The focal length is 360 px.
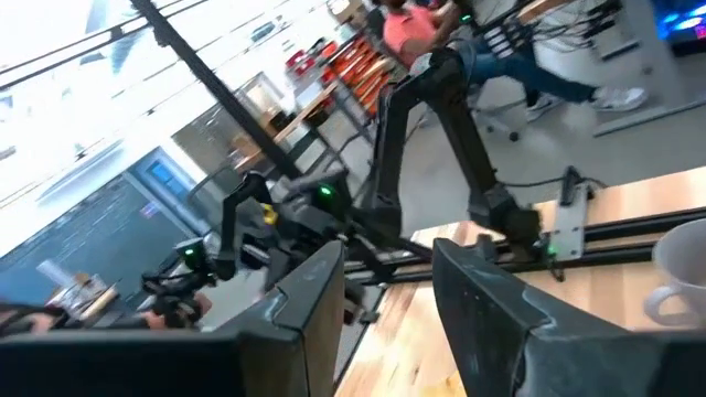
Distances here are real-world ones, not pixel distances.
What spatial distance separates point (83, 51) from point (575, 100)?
132.69 inches

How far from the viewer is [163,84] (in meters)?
4.00

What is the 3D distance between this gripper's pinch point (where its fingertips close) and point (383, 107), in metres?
0.46

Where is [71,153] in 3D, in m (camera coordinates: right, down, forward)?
(-2.886, -0.456, 3.626)

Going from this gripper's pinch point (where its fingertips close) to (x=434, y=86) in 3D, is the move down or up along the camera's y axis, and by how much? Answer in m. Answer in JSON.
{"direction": "up", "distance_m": 0.183}

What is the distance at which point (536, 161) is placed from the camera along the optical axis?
2.23m

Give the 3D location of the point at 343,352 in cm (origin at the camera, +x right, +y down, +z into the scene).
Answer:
(-1.9, 35.7, 82.2)

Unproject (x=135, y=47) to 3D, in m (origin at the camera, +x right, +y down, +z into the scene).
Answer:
(-2.318, -1.609, 3.777)

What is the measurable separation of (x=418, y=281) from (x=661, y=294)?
498 mm

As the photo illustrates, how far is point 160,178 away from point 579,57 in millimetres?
4231

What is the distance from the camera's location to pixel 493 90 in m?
3.33

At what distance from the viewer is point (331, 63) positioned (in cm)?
400.9

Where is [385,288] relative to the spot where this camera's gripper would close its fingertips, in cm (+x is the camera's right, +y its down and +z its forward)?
(7.6, 21.2, 80.1)

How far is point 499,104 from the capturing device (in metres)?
3.12

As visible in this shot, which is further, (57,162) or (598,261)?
(57,162)

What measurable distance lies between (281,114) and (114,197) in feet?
6.71

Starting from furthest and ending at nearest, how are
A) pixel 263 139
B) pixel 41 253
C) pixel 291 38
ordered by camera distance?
pixel 291 38, pixel 41 253, pixel 263 139

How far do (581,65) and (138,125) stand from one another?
14.099 ft

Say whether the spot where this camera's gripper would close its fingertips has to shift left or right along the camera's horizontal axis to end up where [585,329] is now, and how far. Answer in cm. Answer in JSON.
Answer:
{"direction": "right", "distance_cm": 2.6}

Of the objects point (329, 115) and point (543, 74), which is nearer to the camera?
point (543, 74)

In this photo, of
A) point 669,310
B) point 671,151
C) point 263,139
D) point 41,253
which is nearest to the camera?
point 669,310

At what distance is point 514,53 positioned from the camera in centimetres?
205.6

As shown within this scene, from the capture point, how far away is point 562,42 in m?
2.25

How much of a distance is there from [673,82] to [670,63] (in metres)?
0.10

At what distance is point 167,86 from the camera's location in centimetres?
402.5

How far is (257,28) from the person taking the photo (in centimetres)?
402.0

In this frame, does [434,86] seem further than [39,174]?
No
